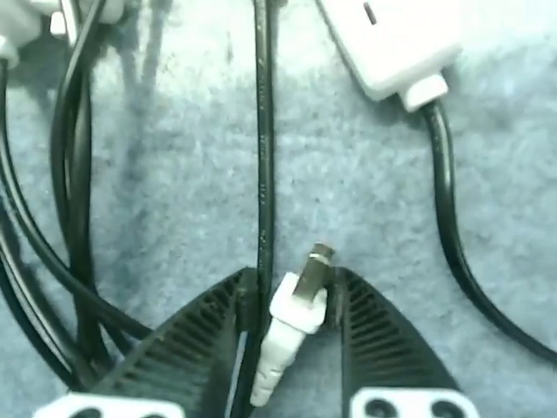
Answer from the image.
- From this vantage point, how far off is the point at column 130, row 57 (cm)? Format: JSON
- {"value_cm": 13.1}
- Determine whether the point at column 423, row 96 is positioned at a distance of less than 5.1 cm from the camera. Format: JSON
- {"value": false}
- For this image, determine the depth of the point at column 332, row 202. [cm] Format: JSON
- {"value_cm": 12.1}
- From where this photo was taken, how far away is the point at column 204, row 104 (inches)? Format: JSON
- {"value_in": 5.0}
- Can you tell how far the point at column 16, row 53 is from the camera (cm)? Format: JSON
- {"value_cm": 12.7}
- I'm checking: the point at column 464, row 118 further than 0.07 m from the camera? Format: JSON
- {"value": true}
